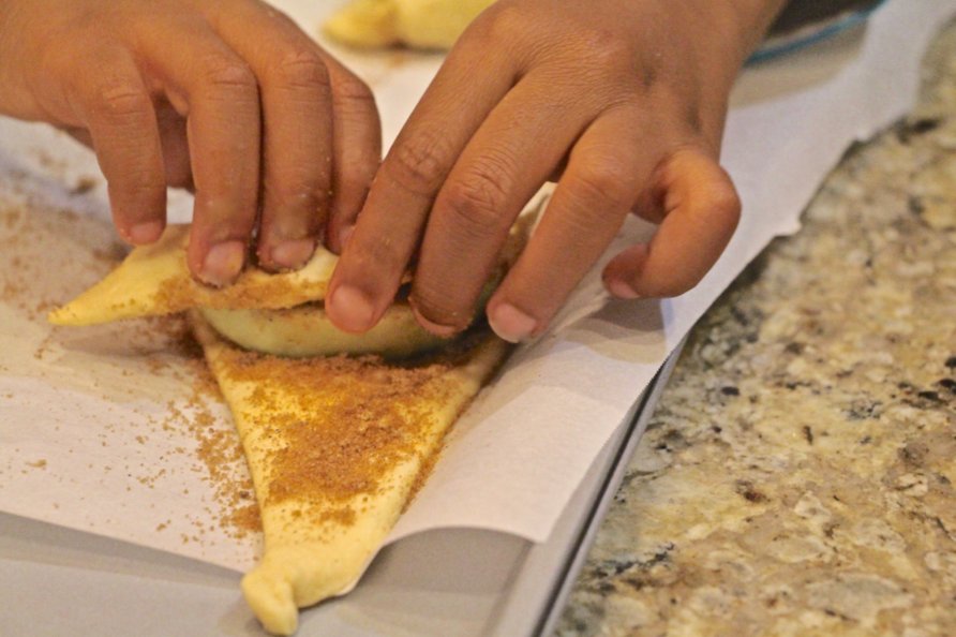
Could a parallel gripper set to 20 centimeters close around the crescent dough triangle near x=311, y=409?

Yes.

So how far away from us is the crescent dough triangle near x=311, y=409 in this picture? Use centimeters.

35.9 centimeters.

